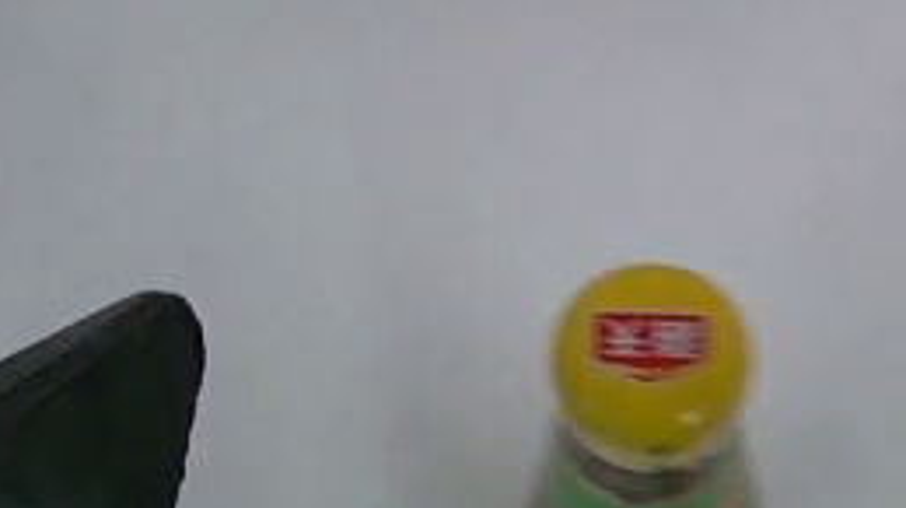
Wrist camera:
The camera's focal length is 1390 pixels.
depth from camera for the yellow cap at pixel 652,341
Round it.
~0.22 meters
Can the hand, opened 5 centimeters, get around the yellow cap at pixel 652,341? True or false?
true
